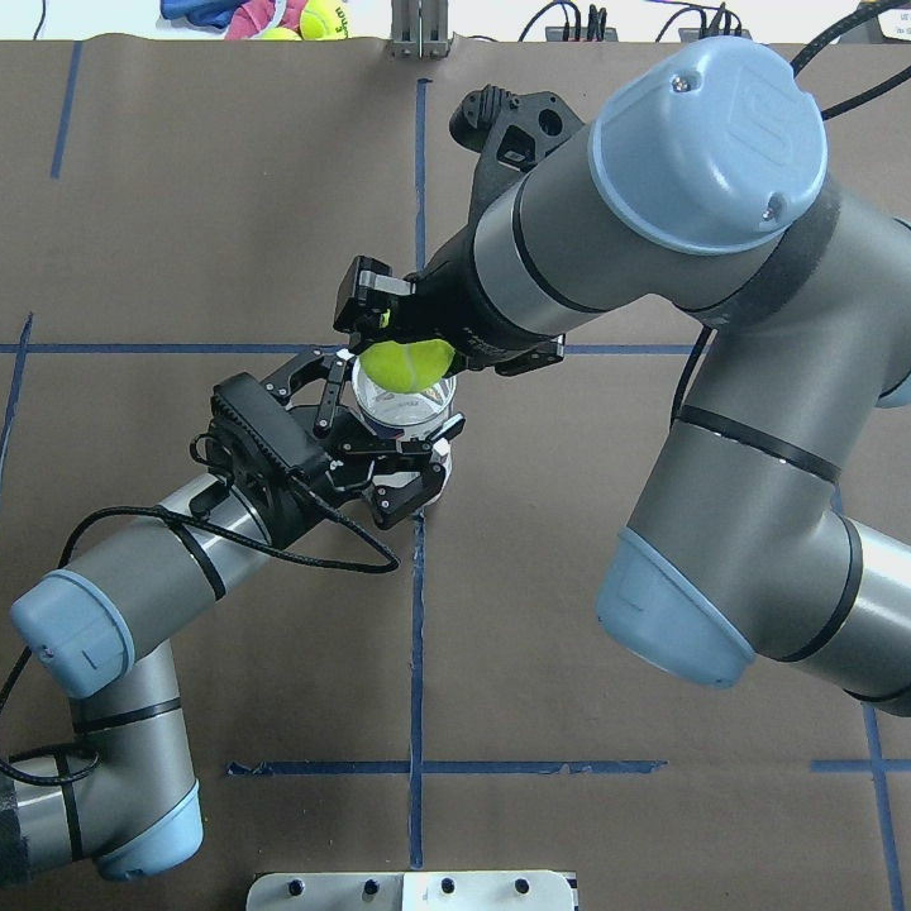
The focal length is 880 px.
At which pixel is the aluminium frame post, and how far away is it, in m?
(419, 28), 0.992 m
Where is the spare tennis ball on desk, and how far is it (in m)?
(320, 19), 1.114 m
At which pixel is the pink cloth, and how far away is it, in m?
(251, 19), 1.163 m
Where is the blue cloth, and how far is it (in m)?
(219, 14), 1.167 m
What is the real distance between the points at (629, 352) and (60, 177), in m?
0.645
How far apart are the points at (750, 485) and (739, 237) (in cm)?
10.6
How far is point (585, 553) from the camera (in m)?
0.822
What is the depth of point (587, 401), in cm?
88.5
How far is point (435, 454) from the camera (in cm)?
64.5
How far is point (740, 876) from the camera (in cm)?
72.9
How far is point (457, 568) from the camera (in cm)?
81.9
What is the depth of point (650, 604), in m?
0.382
